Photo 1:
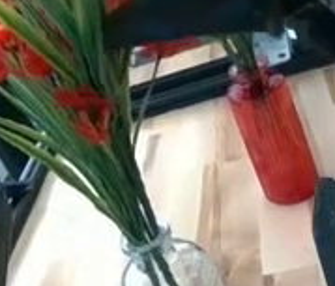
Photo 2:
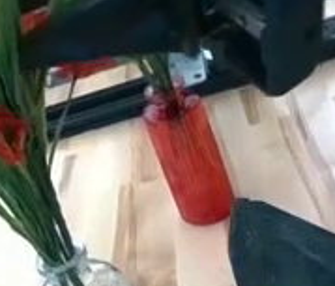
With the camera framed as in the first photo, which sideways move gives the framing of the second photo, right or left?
right
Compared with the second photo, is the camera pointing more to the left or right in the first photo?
left
